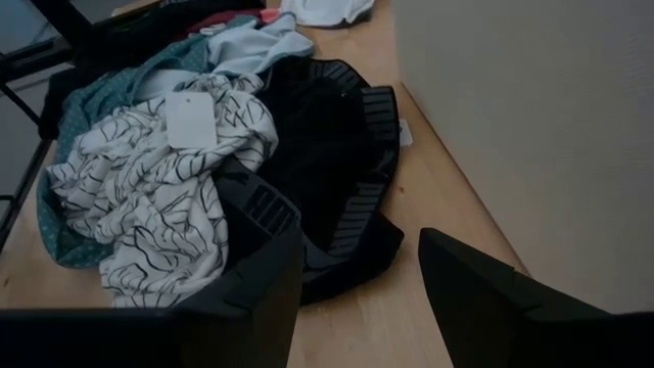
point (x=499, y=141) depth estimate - 0.187 m
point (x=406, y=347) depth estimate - 0.203 m
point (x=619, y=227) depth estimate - 0.127 m
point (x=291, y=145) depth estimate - 0.255 m
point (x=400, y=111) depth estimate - 0.325 m
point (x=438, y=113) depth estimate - 0.266 m
